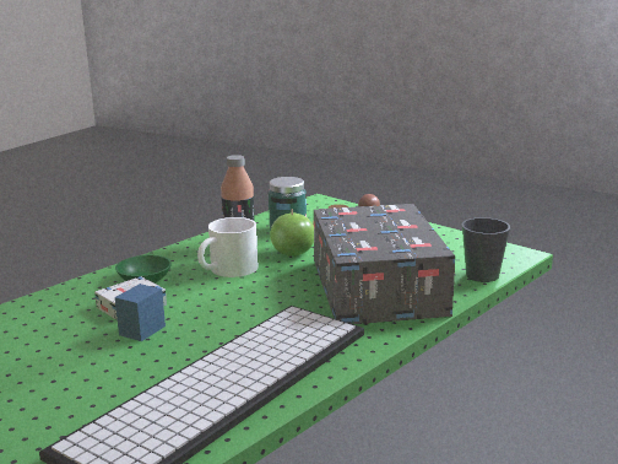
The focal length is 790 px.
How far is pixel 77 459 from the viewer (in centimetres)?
82.4

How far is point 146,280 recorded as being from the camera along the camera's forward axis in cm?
122.9

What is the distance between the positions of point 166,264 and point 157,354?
10.62 inches

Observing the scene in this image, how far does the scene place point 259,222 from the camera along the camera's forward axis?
5.091ft

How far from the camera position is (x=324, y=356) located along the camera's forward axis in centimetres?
102.5

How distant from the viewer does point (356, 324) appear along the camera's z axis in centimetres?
113.4

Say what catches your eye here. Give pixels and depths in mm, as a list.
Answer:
- block (140, 312): 1088 mm
- bowl (144, 268): 1322 mm
- cup (484, 247): 1235 mm
- box (383, 264): 1107 mm

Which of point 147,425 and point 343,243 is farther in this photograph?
point 343,243

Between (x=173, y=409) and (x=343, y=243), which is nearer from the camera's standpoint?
(x=173, y=409)

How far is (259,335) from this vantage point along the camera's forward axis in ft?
3.52

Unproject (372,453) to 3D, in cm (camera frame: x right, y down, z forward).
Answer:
(16.1, 56.6, 200.5)

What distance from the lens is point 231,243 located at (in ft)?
4.21

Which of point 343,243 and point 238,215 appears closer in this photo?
point 343,243

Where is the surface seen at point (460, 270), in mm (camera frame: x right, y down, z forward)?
(253, 65, 1310)

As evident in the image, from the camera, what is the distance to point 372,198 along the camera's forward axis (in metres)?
1.56

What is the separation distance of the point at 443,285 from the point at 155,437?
47.4 centimetres

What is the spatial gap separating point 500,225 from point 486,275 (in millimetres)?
88

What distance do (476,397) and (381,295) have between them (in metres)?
1.24
